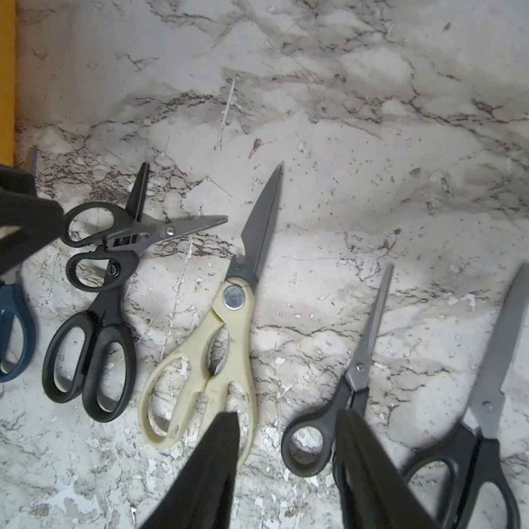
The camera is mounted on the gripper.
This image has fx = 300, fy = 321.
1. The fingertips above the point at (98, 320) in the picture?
no
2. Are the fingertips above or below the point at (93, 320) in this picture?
below
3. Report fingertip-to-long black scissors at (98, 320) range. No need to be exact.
178 mm
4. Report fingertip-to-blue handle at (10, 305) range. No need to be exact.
242 mm
